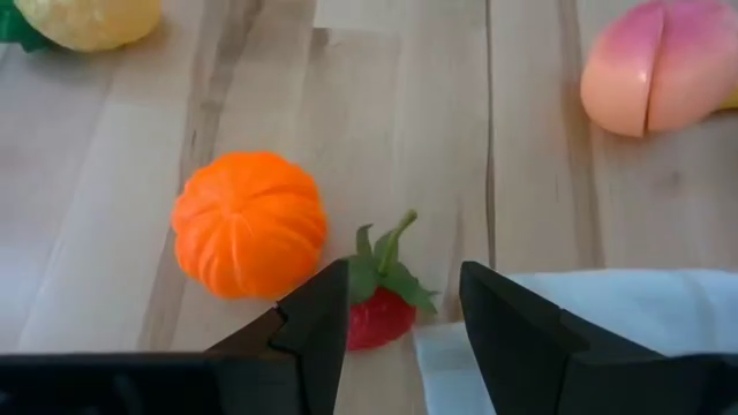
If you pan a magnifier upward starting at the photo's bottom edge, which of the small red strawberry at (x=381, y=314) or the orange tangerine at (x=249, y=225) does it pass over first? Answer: the small red strawberry
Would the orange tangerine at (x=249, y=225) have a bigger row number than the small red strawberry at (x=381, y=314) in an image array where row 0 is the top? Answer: no
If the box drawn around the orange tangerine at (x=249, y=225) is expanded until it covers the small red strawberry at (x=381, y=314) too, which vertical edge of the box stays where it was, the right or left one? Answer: left
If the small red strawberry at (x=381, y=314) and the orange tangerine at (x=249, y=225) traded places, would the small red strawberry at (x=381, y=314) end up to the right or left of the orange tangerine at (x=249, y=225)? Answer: left
